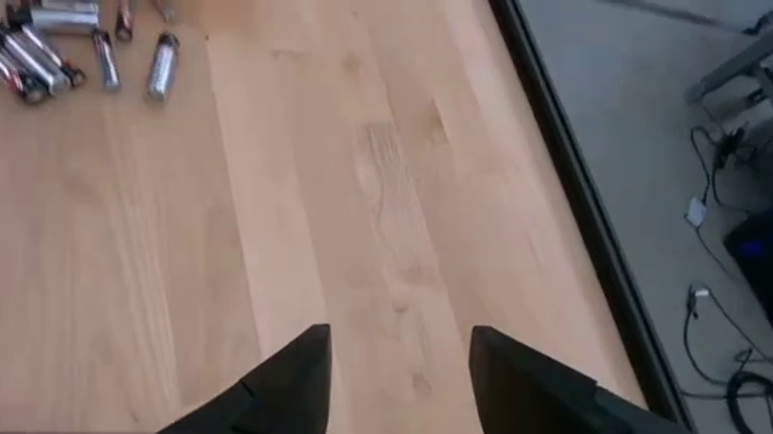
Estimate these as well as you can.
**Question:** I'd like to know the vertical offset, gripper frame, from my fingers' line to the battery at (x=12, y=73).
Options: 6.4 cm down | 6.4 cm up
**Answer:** 6.4 cm up

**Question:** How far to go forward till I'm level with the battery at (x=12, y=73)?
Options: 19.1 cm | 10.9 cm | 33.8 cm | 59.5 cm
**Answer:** 19.1 cm

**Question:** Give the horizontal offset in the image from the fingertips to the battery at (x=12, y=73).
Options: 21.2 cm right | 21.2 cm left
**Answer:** 21.2 cm left

